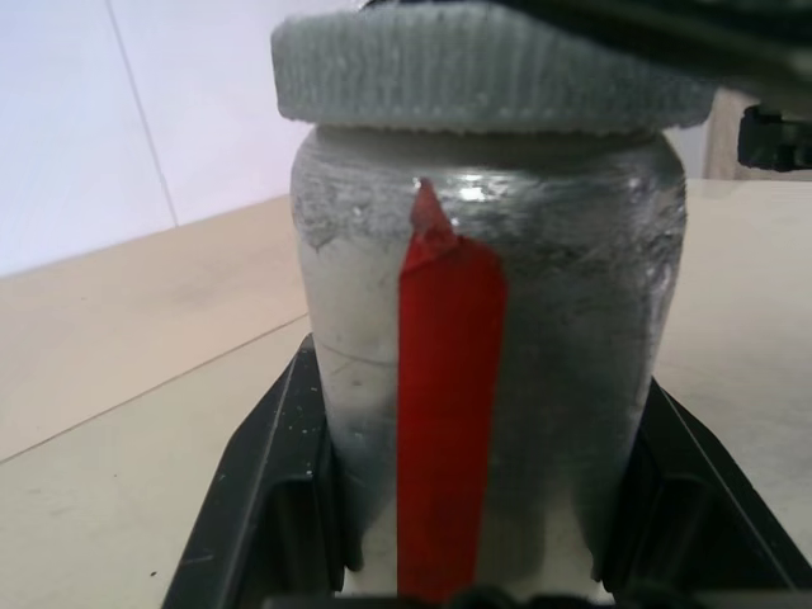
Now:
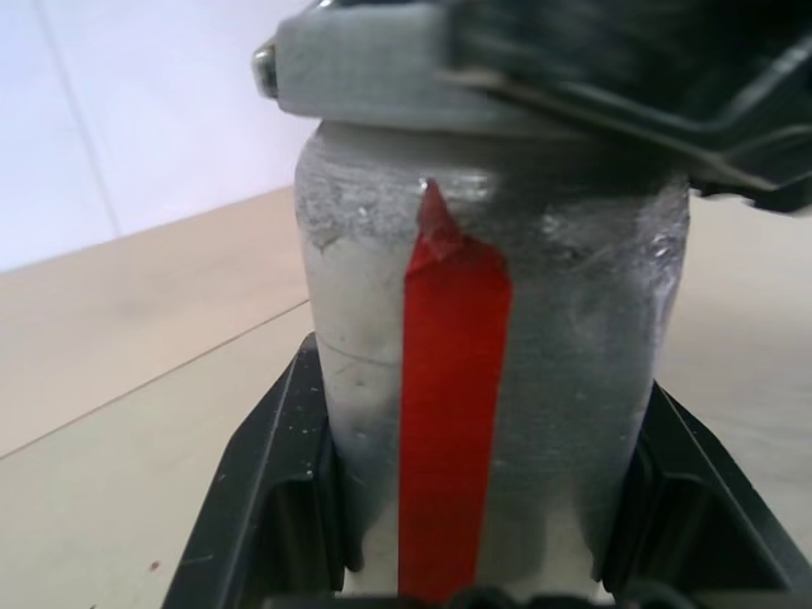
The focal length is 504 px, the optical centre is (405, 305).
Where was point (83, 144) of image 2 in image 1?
[145, 135]
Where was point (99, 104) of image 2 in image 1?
[161, 97]
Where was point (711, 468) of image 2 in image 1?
on the gripper
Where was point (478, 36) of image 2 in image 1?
moved
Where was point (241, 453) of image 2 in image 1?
on the gripper
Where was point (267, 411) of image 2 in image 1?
on the gripper
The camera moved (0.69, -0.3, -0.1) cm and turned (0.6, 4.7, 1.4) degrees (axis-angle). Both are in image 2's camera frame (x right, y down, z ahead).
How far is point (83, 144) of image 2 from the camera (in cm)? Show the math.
Same point in image 1: (145, 135)
Lens distortion: small
Corrected for the turn = (145, 135) rotated by (-0.6, -4.7, -1.4) degrees = (87, 140)
Shift in x = 87 - 83 = 4 px, too small to triangulate
Depth by eye ≈ 54.7 cm
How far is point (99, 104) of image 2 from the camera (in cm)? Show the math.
Same point in image 1: (161, 97)
Lens distortion: small
Corrected for the turn = (161, 97) rotated by (-0.6, -4.7, -1.4) degrees = (104, 101)
Shift in x = 104 - 99 = 5 px, too small to triangulate
Depth by eye ≈ 55.4 cm
